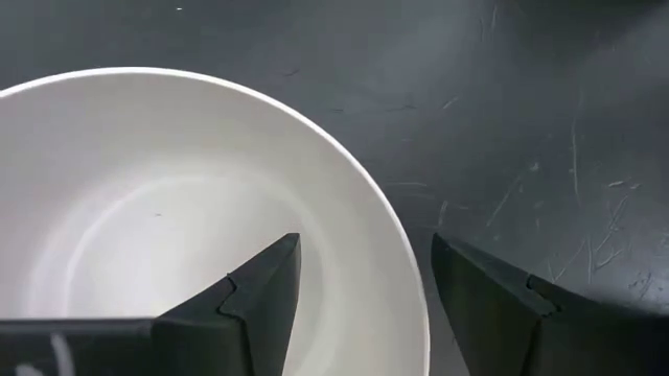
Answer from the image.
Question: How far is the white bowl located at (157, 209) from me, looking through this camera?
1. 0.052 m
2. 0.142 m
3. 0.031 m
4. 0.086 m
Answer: 2

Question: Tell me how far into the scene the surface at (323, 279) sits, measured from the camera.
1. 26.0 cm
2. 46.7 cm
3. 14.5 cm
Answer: 3

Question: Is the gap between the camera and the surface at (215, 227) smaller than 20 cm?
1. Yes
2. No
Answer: 1

